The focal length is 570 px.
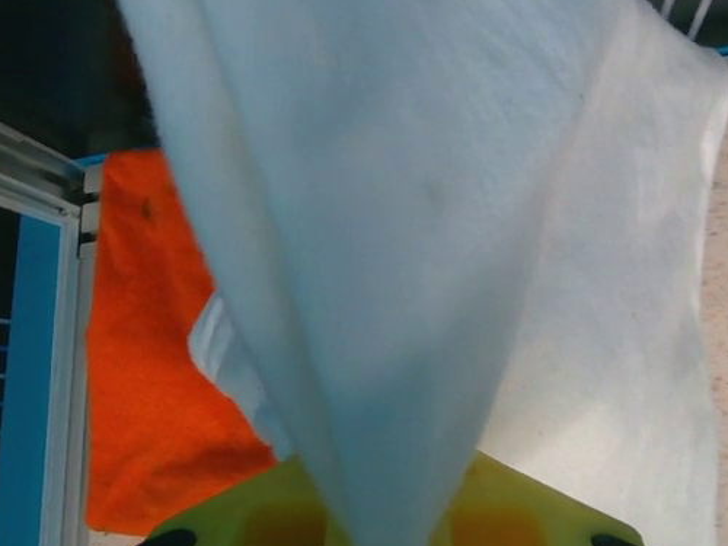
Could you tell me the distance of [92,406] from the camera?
1.056 ft

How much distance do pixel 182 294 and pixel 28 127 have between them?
0.532 ft

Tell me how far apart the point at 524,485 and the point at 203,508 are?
40 mm

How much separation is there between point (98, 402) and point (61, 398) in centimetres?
7.5

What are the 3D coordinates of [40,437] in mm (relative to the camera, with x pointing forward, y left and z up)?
(372, 209, -106)

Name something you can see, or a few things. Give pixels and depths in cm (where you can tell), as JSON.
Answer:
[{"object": "orange t-shirt", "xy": [152, 351], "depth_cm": 32.3}, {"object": "white t-shirt", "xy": [428, 206]}]

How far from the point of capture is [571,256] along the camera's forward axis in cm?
16.9

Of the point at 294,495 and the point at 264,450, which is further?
the point at 264,450

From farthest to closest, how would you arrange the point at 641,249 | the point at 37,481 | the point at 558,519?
1. the point at 37,481
2. the point at 641,249
3. the point at 558,519

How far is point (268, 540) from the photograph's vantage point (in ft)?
0.229

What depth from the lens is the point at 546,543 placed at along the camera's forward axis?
6.1cm

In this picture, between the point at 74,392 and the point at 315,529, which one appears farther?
the point at 74,392

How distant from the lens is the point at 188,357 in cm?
32.1

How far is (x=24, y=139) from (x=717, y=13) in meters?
0.419

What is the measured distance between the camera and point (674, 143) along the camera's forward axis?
0.613 ft

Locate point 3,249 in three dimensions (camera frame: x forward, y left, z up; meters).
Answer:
(0.396, 0.248, 0.016)

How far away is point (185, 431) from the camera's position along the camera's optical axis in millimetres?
316

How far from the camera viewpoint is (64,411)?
374mm
